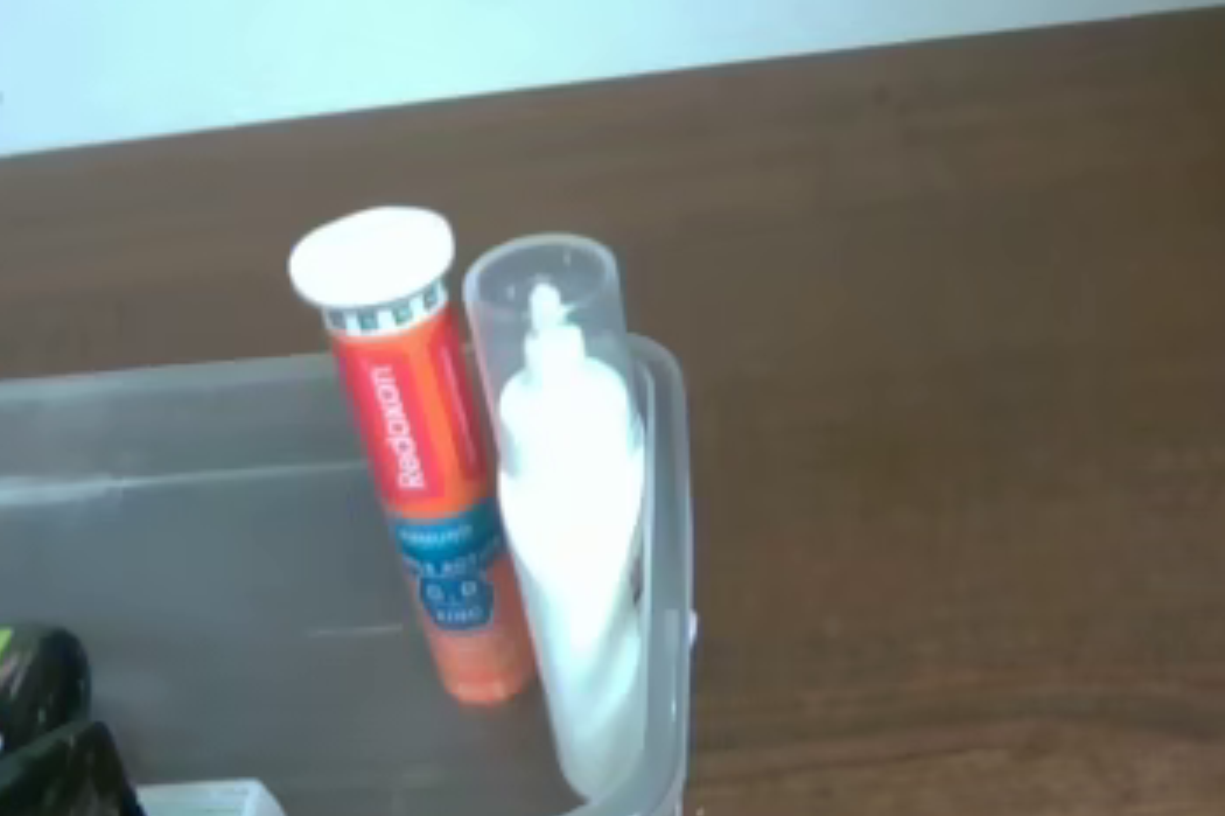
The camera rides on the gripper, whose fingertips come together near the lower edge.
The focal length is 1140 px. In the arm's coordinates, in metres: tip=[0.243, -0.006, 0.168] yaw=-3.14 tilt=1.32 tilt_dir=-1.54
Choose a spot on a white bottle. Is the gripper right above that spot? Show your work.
White bottle: pixel (568, 425)
Spot straight below the gripper: below the image
Gap right in the image ≈ -0.028 m
Gap up in the image ≈ 0.115 m
Image right, in the arm's axes = (cos(yaw), sin(yaw)) = (cos(-3.14), sin(-3.14)) = (-1.000, -0.002)
Image up, in the arm's axes = (-sin(yaw), cos(yaw)) = (0.002, -1.000)
Move = gap right × image right + gap up × image up = -0.028 × (-1.000, -0.002) + 0.115 × (0.002, -1.000) = (0.028, -0.115) m
New position = tip + move = (0.243, -0.006) + (0.028, -0.115) = (0.271, -0.121) m
Distance to move = √(0.028² + (-0.115)²) = 0.118 m
Lined up (within 0.02 m)? 0.118 ≥ 0.02, so no
